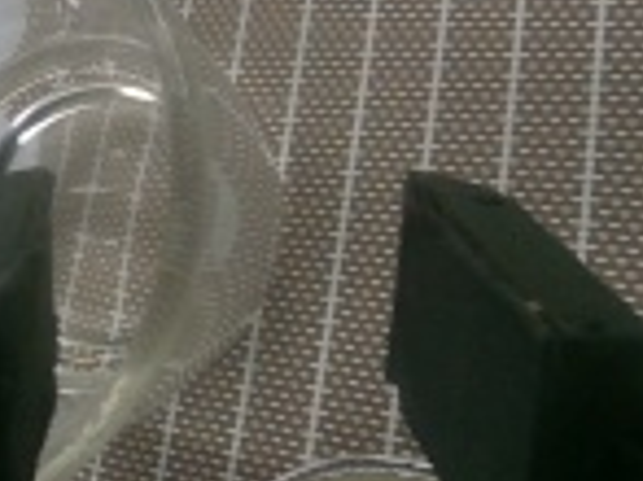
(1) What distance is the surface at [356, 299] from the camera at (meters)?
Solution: Around 0.165 m.
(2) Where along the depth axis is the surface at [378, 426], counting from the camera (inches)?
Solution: It's about 6.3 in away.
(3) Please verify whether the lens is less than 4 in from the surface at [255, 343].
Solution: No.
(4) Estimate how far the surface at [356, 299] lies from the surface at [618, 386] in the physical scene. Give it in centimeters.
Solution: It comes to 9.2 cm.
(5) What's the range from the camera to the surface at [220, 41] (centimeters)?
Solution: Approximately 18.5 cm.
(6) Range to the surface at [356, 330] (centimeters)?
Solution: 16.4 cm from the camera.
